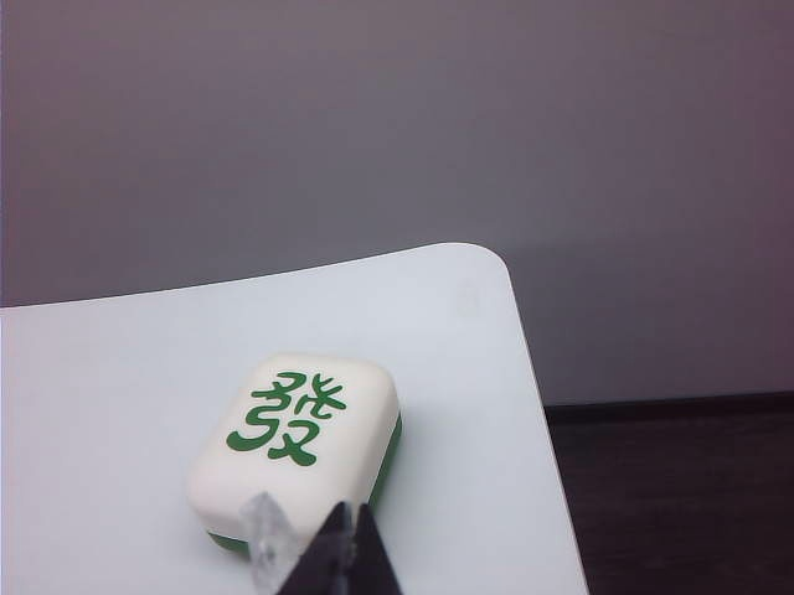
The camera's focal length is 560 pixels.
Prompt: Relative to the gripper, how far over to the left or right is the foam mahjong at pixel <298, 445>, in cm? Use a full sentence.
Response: The side offset from the fingertips to the foam mahjong at pixel <298, 445> works out to 4.3 centimeters to the left.

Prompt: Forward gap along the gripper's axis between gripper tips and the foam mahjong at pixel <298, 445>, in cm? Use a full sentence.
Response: The fingertips would draw level with the foam mahjong at pixel <298, 445> after a forward move of 12.6 centimeters.

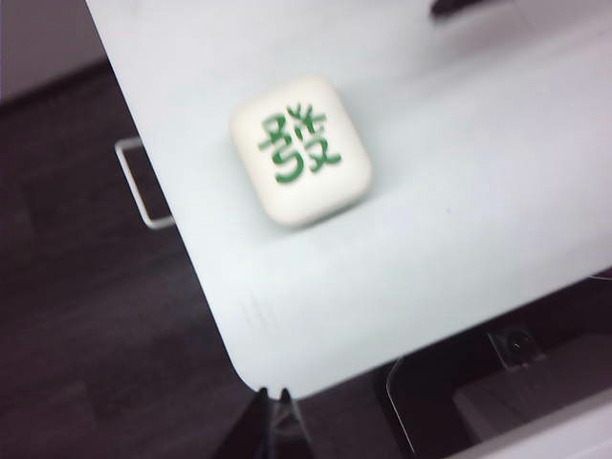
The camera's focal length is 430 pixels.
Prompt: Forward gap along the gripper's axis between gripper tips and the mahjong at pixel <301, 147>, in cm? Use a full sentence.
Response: The fingertips would draw level with the mahjong at pixel <301, 147> after a forward move of 22.8 centimeters.

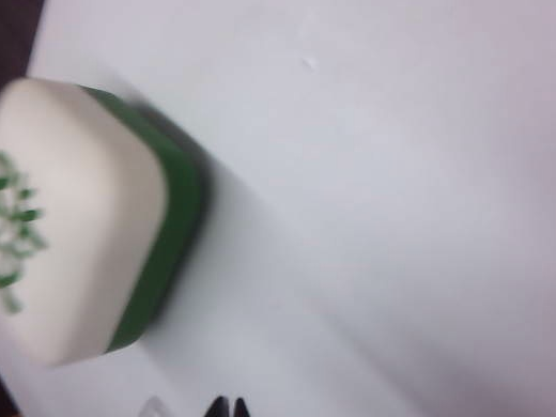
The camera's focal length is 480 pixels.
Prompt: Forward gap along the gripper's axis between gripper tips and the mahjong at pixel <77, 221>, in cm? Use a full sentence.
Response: The fingertips would draw level with the mahjong at pixel <77, 221> after a forward move of 7.7 centimeters.

